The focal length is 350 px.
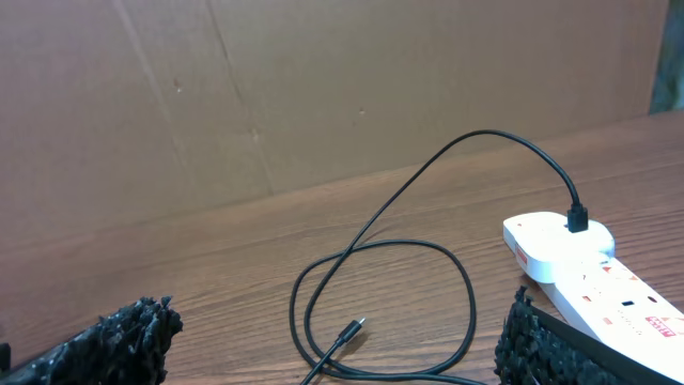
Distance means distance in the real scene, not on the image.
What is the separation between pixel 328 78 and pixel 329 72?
0.034 ft

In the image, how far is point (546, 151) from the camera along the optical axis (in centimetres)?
54.9

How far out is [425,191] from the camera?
0.527 metres

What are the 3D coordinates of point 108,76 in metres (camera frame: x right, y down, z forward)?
(-0.387, -0.192, 0.577)

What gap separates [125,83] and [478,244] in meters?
0.603

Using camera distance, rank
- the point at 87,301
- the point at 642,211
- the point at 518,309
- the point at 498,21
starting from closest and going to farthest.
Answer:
the point at 518,309
the point at 642,211
the point at 87,301
the point at 498,21

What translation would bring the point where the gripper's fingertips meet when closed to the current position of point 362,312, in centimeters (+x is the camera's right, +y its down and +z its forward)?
(2.4, 8.5, 24.6)

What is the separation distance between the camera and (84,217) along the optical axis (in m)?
0.692

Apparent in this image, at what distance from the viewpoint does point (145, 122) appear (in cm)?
60.9

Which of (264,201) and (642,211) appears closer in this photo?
(642,211)

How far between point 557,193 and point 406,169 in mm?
239

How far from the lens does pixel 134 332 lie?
0.079m

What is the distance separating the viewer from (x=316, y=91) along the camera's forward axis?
579mm

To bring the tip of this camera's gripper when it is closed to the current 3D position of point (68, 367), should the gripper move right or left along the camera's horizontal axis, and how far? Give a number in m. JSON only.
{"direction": "left", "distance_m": 0.048}

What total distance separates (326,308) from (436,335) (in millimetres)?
114

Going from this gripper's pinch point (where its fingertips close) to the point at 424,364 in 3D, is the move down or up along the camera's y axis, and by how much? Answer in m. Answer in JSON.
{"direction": "down", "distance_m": 0.104}

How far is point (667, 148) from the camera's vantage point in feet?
1.544

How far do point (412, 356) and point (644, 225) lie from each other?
284mm

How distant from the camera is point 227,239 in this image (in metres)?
0.544

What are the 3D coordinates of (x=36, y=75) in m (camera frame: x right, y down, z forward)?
(-0.509, -0.195, 0.579)

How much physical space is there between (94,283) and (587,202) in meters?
0.683

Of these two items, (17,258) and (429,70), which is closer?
(429,70)

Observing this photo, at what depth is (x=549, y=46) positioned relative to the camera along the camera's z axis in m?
0.539

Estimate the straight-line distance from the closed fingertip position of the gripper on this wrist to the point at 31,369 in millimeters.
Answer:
64

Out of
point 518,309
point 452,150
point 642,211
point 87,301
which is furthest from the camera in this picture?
point 452,150

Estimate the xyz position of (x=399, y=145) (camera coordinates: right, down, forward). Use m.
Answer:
(0.106, -0.079, 0.613)

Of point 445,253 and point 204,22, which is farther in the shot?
point 204,22
